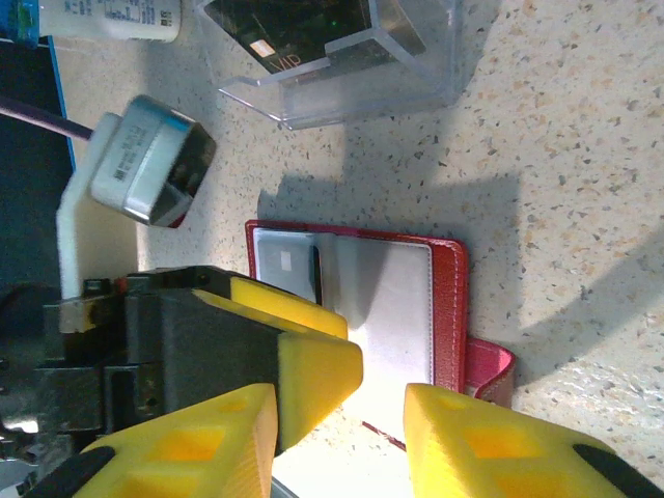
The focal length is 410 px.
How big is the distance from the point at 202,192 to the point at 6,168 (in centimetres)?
50.0

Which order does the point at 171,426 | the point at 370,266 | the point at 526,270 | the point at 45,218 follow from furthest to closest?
1. the point at 45,218
2. the point at 370,266
3. the point at 526,270
4. the point at 171,426

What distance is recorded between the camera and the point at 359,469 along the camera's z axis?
234mm

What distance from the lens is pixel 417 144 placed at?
169 mm

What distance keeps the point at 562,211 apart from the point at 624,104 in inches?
1.36

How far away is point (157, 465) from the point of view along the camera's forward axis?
58 millimetres

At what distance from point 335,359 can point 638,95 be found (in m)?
0.118

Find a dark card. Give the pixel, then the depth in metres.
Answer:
[296, 36], 0.172 metres

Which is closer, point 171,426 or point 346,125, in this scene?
point 171,426

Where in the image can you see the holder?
[448, 301]

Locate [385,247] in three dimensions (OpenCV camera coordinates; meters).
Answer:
(0.023, -0.003, 0.181)

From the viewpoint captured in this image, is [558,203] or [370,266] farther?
[370,266]

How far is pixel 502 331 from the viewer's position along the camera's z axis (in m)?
0.155

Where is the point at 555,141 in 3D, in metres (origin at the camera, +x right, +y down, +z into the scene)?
(0.072, -0.036, 0.131)

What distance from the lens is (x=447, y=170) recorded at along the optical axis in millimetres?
161

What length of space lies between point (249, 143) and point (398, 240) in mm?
132

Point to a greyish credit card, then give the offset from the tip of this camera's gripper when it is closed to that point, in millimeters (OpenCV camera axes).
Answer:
(284, 266), offset (-29, -27, 138)

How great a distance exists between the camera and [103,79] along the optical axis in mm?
452

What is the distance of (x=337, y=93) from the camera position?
0.196m

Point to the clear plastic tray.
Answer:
(415,78)

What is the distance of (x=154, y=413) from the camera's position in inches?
4.71
